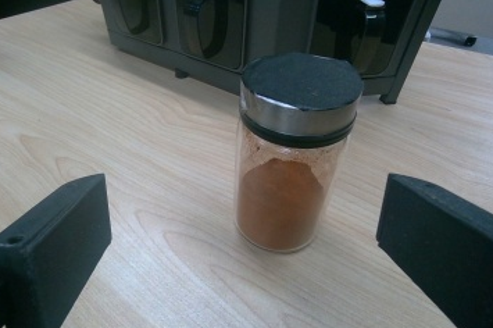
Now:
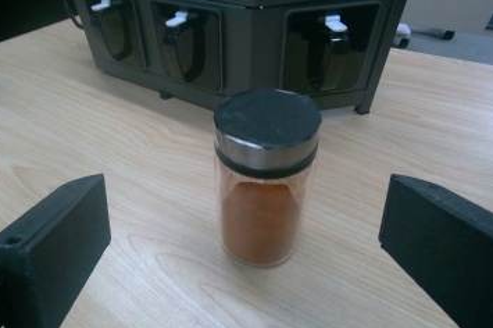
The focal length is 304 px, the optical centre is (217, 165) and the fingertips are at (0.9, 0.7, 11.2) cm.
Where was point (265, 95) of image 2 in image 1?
[299, 58]
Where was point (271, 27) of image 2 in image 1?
[301, 0]
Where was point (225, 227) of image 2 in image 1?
[242, 205]
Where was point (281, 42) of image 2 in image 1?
[310, 16]
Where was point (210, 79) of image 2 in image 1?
[230, 56]
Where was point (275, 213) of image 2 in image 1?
[301, 190]
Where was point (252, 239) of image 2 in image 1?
[271, 220]
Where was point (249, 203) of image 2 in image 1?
[273, 176]
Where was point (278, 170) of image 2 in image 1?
[312, 137]
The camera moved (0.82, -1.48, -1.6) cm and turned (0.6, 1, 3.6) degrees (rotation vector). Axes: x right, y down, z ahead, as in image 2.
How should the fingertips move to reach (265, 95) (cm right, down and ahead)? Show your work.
Same point in image 1: (299, 58)
Lens distortion: small
Without the rotation = (299, 58) rotated by (-0.6, -1, -3.6) degrees = (286, 57)
Shift in y = 57 - 95 = -38 px
Pixels from centre = 57 - 165 = -108 px
Depth = (focal length × move down - pixels from centre × move ahead) / shift = (304 × (-1.48) - (-108) × (-1.6)) / (-38) = (-449.92 - 172.8) / (-38) = -622.72 / (-38) = 16.4 cm
Right of the camera = (x - centre x) × depth / focal length = (265 - 217) × 16.4 / 304 = 2.6 cm
Down from the camera = (y - centre y) × depth / focal length = (95 - 165) × 16.4 / 304 = -3.8 cm
From the fingertips = (right, down, depth) - fingertips = (2.6, -3.8, 16.4) - (0.9, 0.7, 11.2) = (1.7, -4.5, 5.2) cm
Is that point where the fingertips would close? no
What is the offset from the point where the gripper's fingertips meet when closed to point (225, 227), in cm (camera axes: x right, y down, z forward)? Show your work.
Same point in image 1: (242, 205)
Lens distortion: small
Without the rotation = (242, 205) rotated by (-0.6, -1, -3.6) degrees = (239, 207)
Shift in y = 207 - 227 = -20 px
Pixels from centre = 207 - 165 = 42 px
Depth = (focal length × move down - pixels from centre × move ahead) / shift = (304 × (-1.48) - 42 × (-1.6)) / (-20) = (-449.92 - (-67.2)) / (-20) = -382.72 / (-20) = 19.1 cm
Right of the camera = (x - centre x) × depth / focal length = (225 - 217) × 19.1 / 304 = 0.5 cm
Down from the camera = (y - centre y) × depth / focal length = (227 - 165) × 19.1 / 304 = 3.9 cm
From the fingertips = (right, down, depth) - fingertips = (0.5, 3.9, 19.1) - (0.9, 0.7, 11.2) = (-0.4, 3.2, 7.9) cm
Is that point where the fingertips would close? no
